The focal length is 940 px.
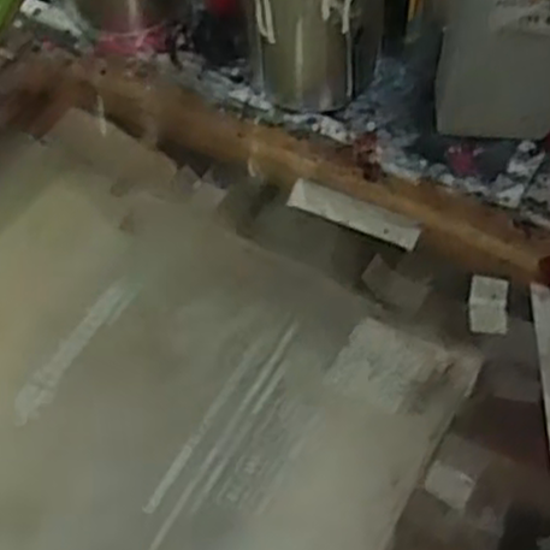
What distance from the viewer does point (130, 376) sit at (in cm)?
62.2

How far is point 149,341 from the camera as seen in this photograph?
635 mm

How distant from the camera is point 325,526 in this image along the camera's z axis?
58.0cm

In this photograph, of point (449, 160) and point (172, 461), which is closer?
point (172, 461)

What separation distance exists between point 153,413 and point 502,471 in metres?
0.225

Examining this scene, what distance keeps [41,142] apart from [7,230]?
0.113m

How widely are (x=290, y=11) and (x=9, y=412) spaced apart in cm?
34.0

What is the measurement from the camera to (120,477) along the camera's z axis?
0.590 m

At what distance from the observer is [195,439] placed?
60.4 cm

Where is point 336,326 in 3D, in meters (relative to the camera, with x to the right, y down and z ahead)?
(0.041, 0.035, 0.639)

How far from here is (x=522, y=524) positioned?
0.578m

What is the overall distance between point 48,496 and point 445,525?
0.795 feet

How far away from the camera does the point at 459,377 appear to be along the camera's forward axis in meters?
0.617

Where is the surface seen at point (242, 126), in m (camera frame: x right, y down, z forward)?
(-0.026, -0.117, 0.743)

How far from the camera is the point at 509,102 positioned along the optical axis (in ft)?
2.272

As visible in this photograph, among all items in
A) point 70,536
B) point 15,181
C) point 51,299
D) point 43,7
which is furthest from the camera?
point 43,7

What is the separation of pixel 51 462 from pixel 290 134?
31.0cm

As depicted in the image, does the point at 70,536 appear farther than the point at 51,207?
No

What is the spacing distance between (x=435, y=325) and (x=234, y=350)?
0.138m

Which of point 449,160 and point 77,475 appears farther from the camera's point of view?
point 449,160

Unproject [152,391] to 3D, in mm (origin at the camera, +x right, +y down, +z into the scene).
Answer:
(-80, 76, 621)

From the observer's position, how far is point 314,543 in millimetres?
576

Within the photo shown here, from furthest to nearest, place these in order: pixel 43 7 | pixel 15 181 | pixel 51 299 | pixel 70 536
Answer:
pixel 43 7 > pixel 15 181 > pixel 51 299 > pixel 70 536
